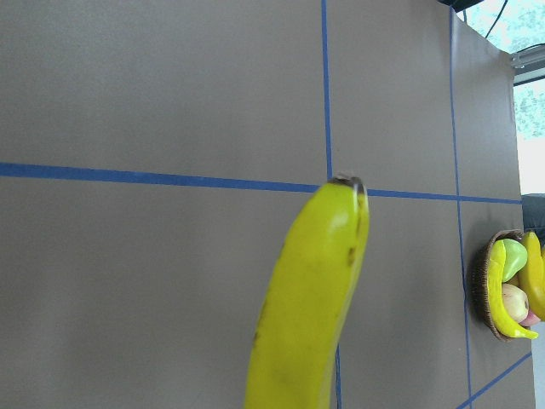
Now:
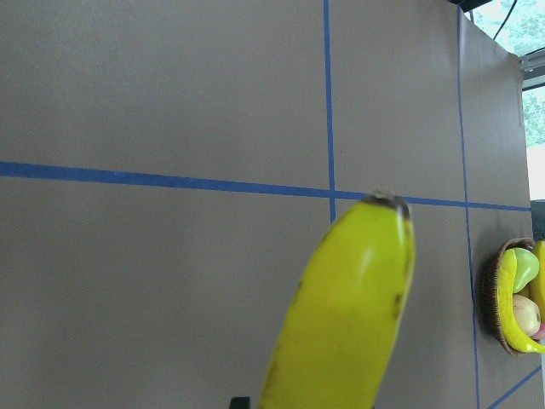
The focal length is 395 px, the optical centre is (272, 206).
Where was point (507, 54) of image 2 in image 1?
[499, 52]
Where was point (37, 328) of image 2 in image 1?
[70, 312]
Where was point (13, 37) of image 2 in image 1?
[44, 52]
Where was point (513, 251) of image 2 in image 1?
[502, 242]
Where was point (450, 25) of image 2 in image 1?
[443, 26]
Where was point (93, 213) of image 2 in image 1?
[116, 210]
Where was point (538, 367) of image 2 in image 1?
[528, 353]
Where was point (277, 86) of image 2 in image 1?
[278, 90]
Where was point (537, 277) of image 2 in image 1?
[526, 266]
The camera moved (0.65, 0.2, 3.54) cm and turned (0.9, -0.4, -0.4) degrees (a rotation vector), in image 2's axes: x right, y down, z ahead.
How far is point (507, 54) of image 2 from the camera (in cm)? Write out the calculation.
In image 1: (499, 52)
Lens distortion: small
Without the rotation = (499, 52) rotated by (-0.9, 0.4, 0.4) degrees = (502, 60)
Shift in y = 60 - 54 = 6 px, too small to triangulate
Estimated depth ≈ 100.0 cm
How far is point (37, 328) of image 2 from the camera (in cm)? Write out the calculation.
In image 1: (70, 312)
Lens distortion: small
Without the rotation = (70, 312) rotated by (-0.9, 0.4, 0.4) degrees = (72, 317)
Shift in x = 72 - 37 = 35 px
Pixels from centre = 72 - 272 = -200 px
Depth = (focal length × move right - pixels from centre × move ahead) / shift = (395 × 0.65 - (-200) × 3.54) / 35 = (256.75 - (-708)) / 35 = 964.75 / 35 = 27.6 cm
